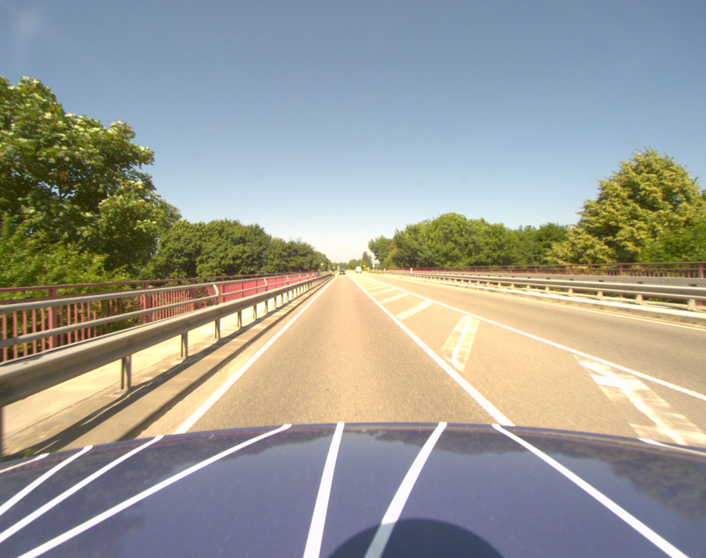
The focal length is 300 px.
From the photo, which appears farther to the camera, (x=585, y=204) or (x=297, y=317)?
(x=585, y=204)

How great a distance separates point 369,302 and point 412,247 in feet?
130

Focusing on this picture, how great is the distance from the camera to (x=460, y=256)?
6294cm

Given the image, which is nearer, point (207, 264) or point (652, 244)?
point (652, 244)

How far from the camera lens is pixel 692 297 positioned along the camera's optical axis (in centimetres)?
766

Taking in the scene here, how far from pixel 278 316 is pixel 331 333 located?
3090mm

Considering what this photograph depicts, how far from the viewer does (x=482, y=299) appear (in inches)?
573

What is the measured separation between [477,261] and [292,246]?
38.0 meters

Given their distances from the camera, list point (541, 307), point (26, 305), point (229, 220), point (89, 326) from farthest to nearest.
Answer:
point (229, 220) → point (541, 307) → point (89, 326) → point (26, 305)

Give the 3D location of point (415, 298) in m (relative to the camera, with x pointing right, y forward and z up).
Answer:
(3.20, 15.85, -0.98)

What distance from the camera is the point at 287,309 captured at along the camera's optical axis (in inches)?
479

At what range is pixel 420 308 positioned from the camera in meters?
12.2

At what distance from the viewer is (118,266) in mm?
8675

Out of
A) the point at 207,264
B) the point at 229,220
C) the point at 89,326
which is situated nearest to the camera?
the point at 89,326

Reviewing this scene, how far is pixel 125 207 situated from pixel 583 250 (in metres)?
20.1

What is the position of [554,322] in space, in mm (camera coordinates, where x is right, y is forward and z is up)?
(5518, 8560, -1189)

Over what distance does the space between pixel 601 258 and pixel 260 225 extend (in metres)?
47.2

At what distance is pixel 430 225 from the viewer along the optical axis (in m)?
58.0

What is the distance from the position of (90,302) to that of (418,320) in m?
8.02

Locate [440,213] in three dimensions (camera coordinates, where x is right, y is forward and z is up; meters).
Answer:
(21.36, 75.26, 16.12)

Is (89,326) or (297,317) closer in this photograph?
(89,326)

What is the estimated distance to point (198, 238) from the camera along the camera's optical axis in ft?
146

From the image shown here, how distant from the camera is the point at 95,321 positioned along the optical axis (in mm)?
5678
